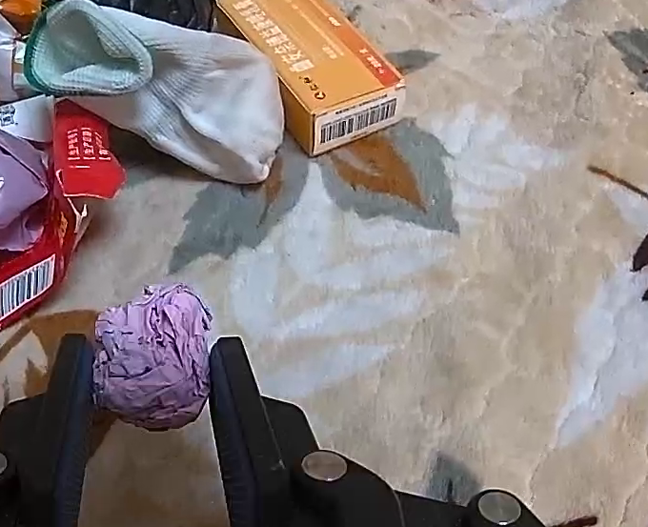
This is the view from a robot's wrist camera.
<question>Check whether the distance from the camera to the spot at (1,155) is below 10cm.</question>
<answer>No</answer>
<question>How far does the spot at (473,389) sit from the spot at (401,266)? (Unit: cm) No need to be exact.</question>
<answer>Roughly 5cm</answer>
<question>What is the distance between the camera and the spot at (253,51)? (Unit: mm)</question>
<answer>Roughly 211mm</answer>
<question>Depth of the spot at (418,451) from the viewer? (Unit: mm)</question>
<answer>Roughly 161mm</answer>
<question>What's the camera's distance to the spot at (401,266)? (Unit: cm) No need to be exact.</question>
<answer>Roughly 20cm</answer>
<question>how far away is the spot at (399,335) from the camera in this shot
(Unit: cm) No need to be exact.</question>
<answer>Roughly 18cm</answer>
